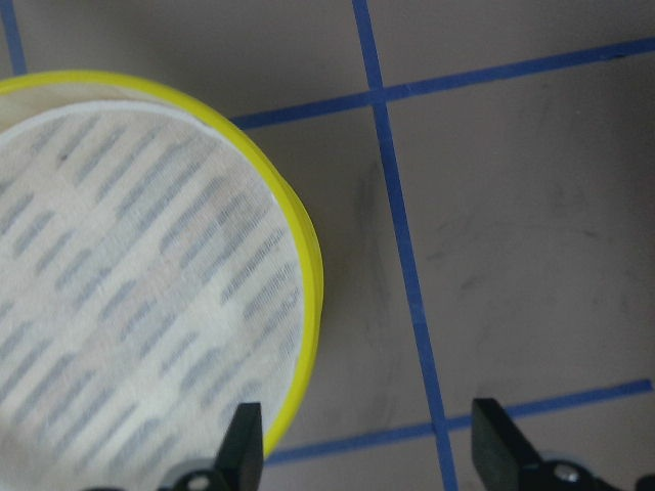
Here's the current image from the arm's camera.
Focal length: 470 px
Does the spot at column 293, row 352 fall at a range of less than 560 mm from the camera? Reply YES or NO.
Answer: YES.
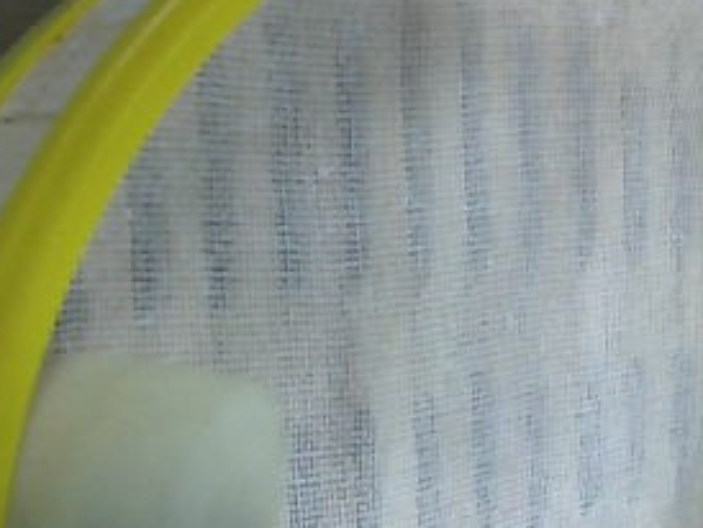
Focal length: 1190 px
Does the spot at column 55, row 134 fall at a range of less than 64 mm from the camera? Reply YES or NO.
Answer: NO.
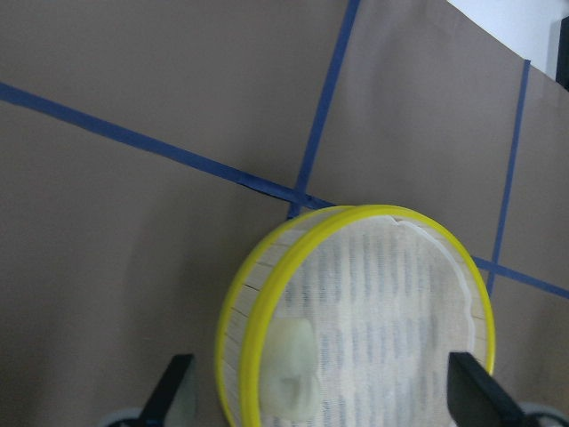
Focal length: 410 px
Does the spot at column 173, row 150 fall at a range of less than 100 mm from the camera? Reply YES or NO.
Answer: NO.
